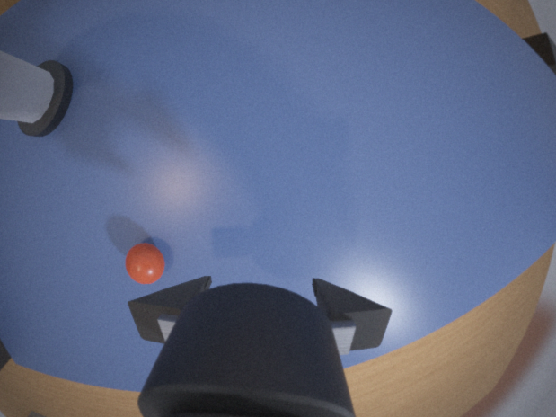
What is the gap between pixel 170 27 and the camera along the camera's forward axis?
18.1cm

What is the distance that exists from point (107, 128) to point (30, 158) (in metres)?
0.129

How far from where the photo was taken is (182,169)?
212 mm

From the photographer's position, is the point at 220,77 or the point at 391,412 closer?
the point at 220,77

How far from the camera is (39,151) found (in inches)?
6.77

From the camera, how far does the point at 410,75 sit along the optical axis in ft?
0.773

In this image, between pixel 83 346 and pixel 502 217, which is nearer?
pixel 83 346

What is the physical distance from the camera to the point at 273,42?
0.204 m

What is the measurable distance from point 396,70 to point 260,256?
0.893 feet

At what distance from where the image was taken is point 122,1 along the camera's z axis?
6.25 inches

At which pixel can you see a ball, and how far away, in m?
[145, 263], 0.184 m

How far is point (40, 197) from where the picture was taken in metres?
0.181

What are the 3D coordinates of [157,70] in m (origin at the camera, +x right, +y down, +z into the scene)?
(-0.120, -0.138, 0.189)

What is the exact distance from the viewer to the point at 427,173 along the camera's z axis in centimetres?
26.2

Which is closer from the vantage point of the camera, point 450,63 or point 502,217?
point 450,63

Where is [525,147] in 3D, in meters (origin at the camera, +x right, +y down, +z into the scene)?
(0.552, -0.138, 0.312)

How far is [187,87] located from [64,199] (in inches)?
7.29

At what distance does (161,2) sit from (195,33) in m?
0.069
